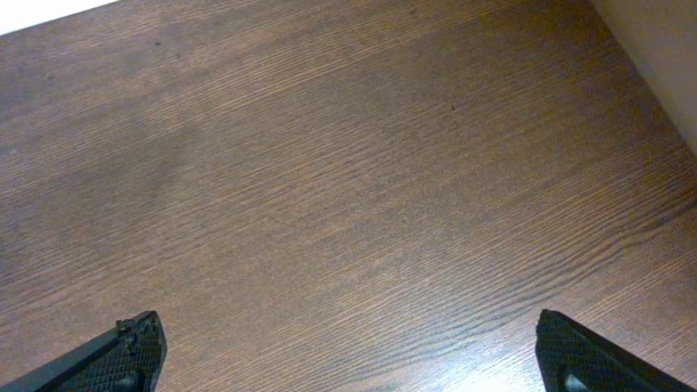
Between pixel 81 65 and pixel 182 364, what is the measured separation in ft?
0.911

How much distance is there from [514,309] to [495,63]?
0.238m

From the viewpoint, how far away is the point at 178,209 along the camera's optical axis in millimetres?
308

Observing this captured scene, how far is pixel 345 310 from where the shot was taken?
303 mm

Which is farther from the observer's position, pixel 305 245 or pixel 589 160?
pixel 589 160

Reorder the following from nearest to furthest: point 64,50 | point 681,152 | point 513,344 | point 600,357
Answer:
point 600,357, point 513,344, point 64,50, point 681,152

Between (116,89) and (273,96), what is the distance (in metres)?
0.140

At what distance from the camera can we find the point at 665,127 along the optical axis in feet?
1.237

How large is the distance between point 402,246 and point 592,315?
0.177 meters

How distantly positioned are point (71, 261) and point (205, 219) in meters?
0.109

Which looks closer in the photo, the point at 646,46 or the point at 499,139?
the point at 499,139

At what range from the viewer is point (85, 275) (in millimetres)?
288

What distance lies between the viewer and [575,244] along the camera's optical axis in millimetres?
337

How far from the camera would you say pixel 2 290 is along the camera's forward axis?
280 millimetres

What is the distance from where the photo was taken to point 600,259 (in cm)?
33.6

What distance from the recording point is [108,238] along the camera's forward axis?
297mm

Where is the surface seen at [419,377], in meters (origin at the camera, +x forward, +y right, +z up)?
(0.296, 0.057, -0.146)

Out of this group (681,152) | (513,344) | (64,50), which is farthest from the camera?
(681,152)

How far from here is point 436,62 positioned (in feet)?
1.205

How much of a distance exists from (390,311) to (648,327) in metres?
0.232

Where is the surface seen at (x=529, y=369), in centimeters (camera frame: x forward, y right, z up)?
(30.6, 15.0, -14.4)

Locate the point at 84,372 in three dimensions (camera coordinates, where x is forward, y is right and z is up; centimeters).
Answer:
(6.9, -5.0, -3.4)

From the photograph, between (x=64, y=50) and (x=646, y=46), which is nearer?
(x=64, y=50)
